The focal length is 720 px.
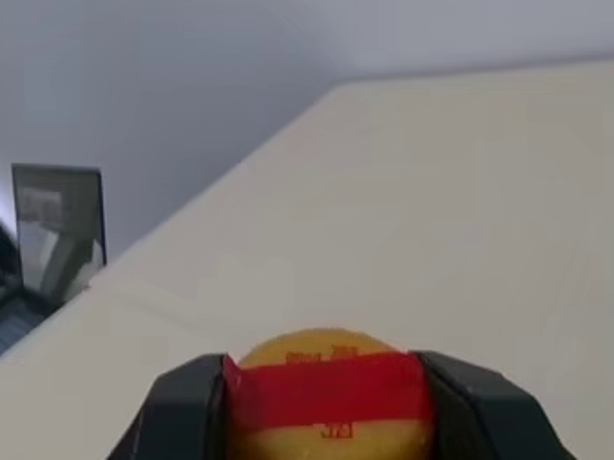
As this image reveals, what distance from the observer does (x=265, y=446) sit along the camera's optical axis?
0.270ft

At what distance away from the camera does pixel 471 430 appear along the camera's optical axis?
0.243ft

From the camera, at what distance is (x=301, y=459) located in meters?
0.08

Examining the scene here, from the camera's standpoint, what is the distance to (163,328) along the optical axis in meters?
0.54

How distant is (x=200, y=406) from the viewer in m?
0.07

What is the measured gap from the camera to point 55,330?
2.079 ft

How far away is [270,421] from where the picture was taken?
0.277ft

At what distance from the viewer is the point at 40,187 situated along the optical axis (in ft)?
3.09

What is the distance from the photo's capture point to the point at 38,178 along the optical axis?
94.3 cm

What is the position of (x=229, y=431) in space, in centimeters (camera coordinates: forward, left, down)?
(8.4, 0.9, 2.5)
